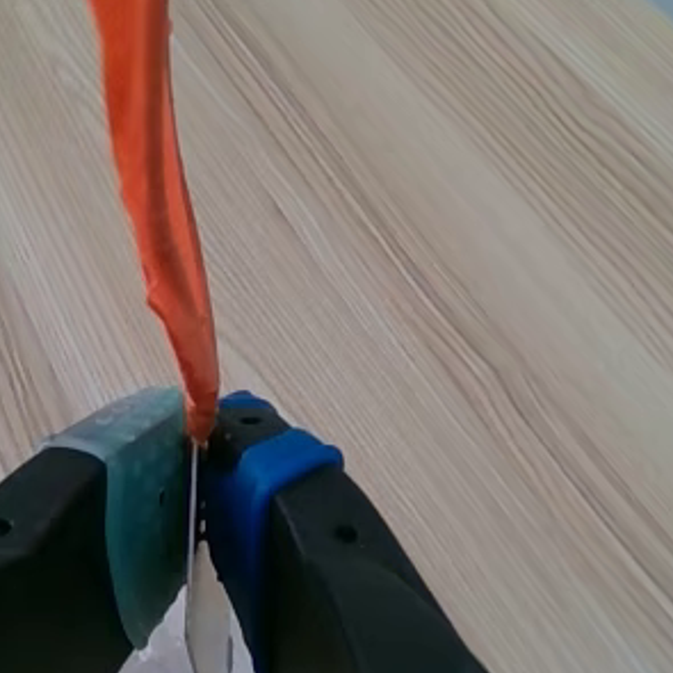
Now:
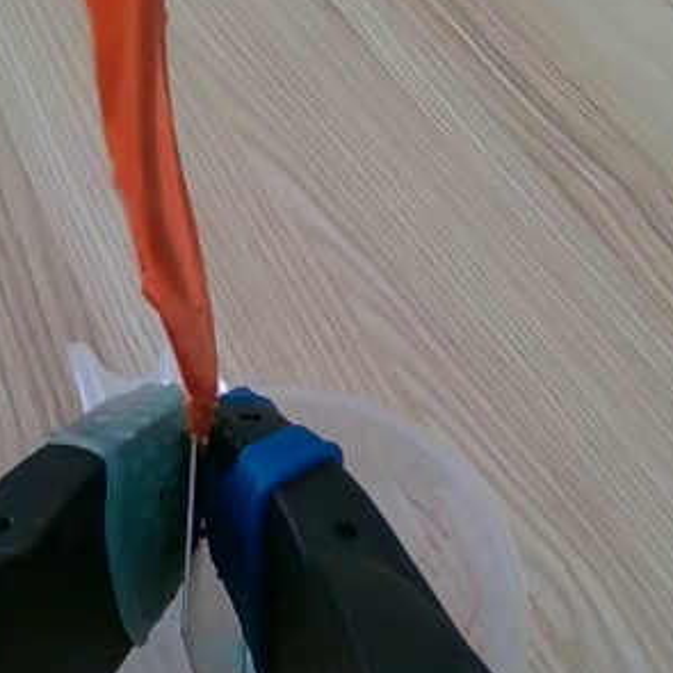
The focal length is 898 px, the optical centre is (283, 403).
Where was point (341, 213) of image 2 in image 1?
[287, 394]
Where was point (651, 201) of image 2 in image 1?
[513, 383]
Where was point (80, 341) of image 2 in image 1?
hidden
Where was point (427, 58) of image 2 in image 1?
[351, 257]
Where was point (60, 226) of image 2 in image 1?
[77, 406]
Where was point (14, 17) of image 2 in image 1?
[27, 216]
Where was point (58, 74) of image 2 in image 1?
[66, 270]
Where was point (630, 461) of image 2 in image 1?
[490, 589]
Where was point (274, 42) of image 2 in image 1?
[234, 242]
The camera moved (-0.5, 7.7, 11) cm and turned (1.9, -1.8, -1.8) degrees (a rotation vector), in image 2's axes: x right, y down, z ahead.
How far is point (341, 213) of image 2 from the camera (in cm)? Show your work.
In image 1: (287, 394)
Lens distortion: small
Corrected for the turn = (287, 394) rotated by (-1.9, 1.8, 1.8) degrees = (315, 424)
Parallax in y = 424 − 213 = 211 px
Pixels from centre = 424 − 403 = 21 px
Depth = (focal length × move down − pixels from centre × move ahead) / parallax = (898 × 7.7 − 21 × 11) / 211 = (6914.6 − 231) / 211 = 6683.6 / 211 = 31.7 cm
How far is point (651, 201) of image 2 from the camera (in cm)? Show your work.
In image 1: (513, 383)
Lens distortion: small
Corrected for the turn = (513, 383) rotated by (-1.9, 1.8, 1.8) degrees = (543, 420)
Parallax in y = 420 − 201 = 219 px
Pixels from centre = 420 − 403 = 17 px
Depth = (focal length × move down − pixels from centre × move ahead) / parallax = (898 × 7.7 − 17 × 11) / 219 = (6914.6 − 187) / 219 = 6727.6 / 219 = 30.7 cm
